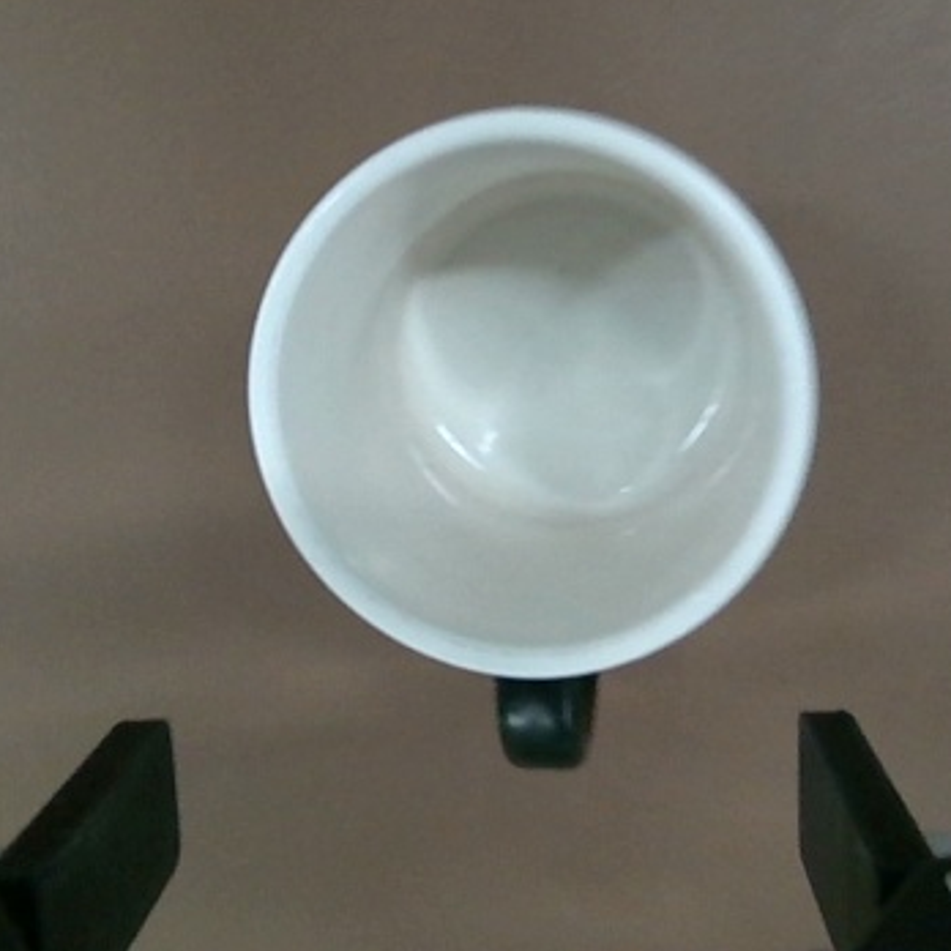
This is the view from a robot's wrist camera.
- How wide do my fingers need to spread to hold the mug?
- 0.10 m
